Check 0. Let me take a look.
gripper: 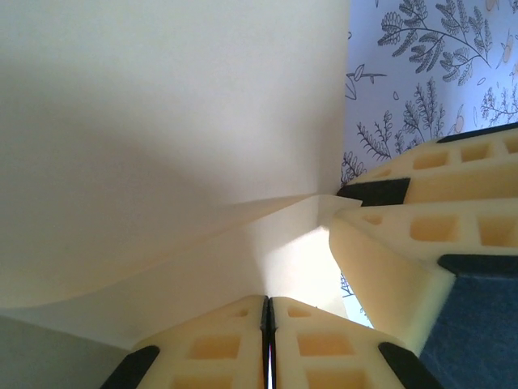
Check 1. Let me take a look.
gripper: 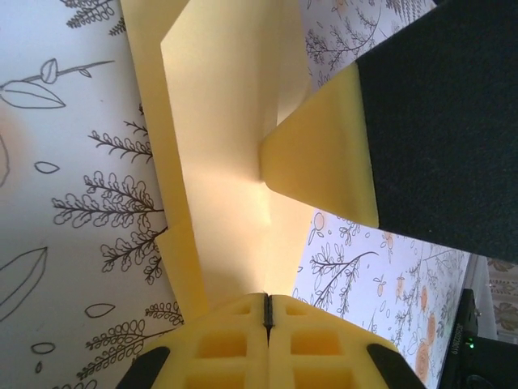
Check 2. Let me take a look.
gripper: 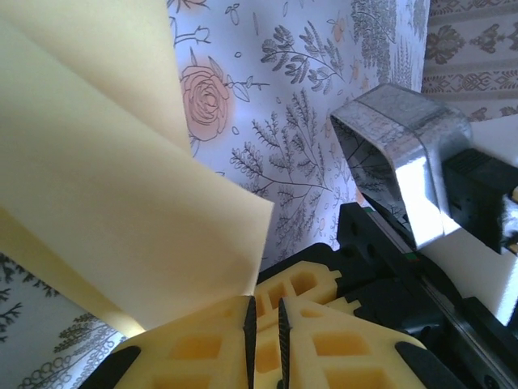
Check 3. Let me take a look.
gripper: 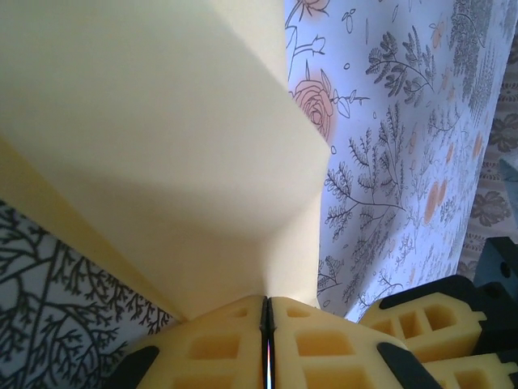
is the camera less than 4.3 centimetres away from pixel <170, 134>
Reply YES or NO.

NO.

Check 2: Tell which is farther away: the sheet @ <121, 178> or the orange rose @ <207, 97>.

The orange rose.

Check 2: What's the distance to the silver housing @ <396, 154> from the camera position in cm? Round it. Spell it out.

Eight centimetres.

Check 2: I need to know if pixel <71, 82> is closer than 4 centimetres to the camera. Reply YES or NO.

NO.

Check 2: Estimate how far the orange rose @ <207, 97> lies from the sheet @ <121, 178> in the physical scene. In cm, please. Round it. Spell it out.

Five centimetres.

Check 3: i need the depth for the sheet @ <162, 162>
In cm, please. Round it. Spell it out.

Six centimetres.

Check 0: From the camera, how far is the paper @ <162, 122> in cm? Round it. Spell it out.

Six centimetres.

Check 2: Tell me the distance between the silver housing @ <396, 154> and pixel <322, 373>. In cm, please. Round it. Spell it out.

Five centimetres.

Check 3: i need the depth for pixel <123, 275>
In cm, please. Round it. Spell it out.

Six centimetres.

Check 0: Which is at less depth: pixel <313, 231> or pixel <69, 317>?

Pixel <69, 317>.

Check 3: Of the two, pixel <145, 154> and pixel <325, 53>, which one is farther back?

Pixel <325, 53>.

